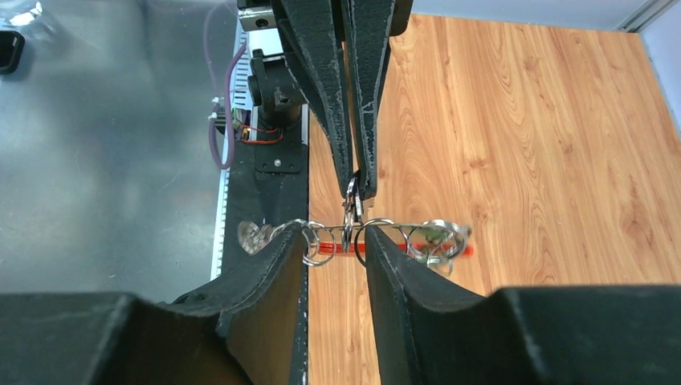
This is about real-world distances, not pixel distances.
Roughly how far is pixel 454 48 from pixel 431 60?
59mm

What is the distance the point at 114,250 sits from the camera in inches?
18.15

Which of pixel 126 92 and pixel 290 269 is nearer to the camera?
pixel 290 269

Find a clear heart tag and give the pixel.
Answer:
(251,237)

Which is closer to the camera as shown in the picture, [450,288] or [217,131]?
[450,288]

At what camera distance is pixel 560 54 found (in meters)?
0.688

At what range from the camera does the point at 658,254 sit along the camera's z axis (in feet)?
1.840

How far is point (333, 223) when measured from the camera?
0.513m

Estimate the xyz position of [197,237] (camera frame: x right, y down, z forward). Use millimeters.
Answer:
(-195, 66, 481)

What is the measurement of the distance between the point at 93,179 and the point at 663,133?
98.9 centimetres

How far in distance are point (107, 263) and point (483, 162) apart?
0.586 meters

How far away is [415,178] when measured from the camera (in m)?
0.554

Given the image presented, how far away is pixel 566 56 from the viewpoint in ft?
2.257

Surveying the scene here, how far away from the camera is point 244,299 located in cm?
7.1

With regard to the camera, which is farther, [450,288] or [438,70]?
[438,70]

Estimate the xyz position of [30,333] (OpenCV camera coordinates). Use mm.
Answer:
(-29, 13, 32)

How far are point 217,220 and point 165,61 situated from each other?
0.970 feet

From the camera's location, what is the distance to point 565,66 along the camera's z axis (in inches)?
26.71
